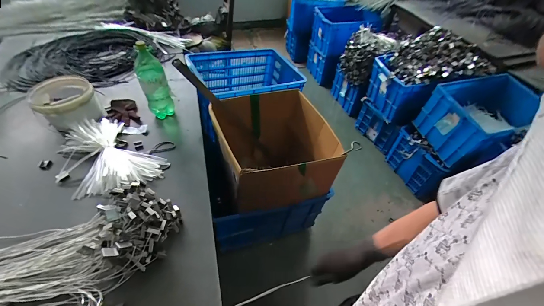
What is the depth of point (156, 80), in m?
0.983
